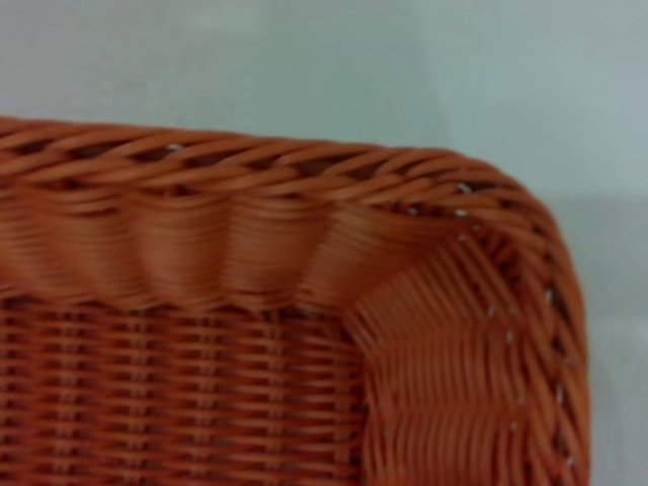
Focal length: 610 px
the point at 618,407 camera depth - 26.6 cm.
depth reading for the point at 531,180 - 26.2 cm.
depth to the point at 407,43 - 25.5 cm.
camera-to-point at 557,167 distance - 26.4 cm.
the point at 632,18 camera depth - 27.8 cm.
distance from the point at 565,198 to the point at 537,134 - 3.0 cm.
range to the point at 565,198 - 26.4 cm.
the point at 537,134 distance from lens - 26.2 cm.
